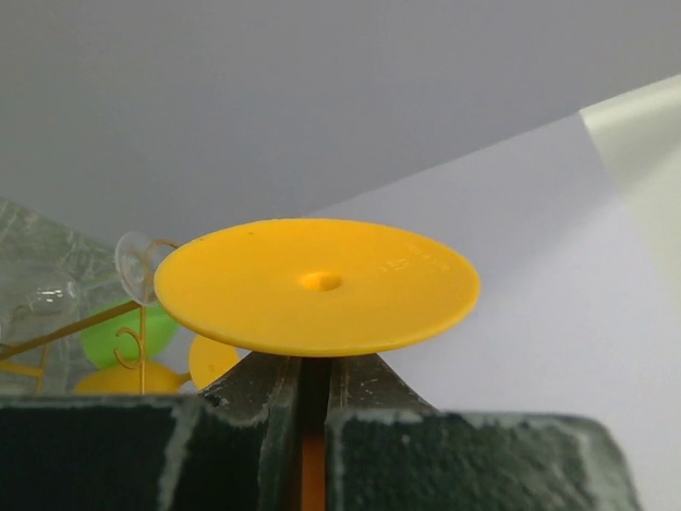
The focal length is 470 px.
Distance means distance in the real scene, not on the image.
The estimated distance from the spot at 222,242 to the spot at 534,234 is seventy-four centimetres.
Looking at the spot at 592,81 and the spot at 222,242, the one further back is the spot at 592,81.
The spot at 543,146 sits eighty centimetres from the camera.
The camera is separated from the spot at 526,84 by seventy-one centimetres.
